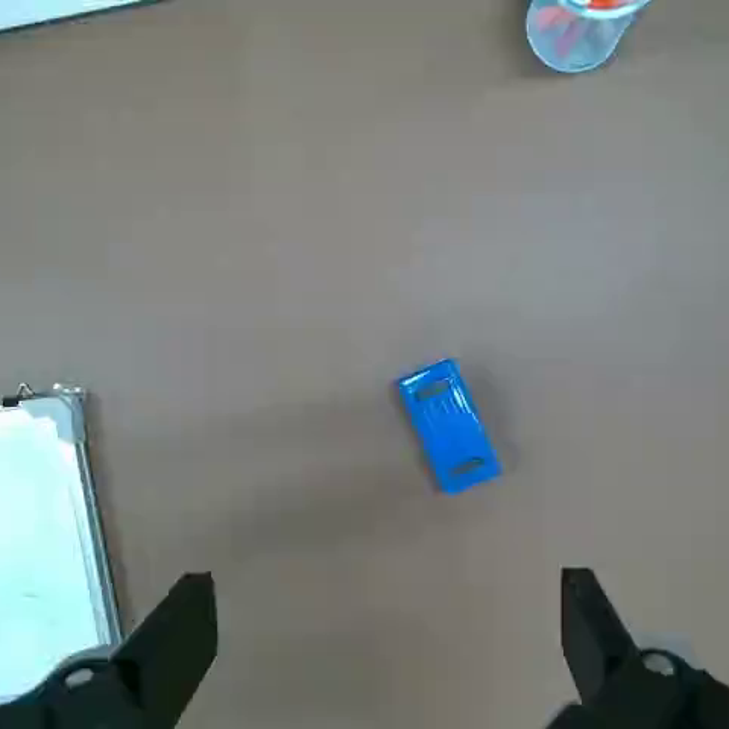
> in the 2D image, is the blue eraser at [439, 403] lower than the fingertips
no
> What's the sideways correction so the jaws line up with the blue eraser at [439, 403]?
1.9 centimeters to the right
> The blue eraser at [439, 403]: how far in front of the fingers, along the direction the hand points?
33.7 centimeters
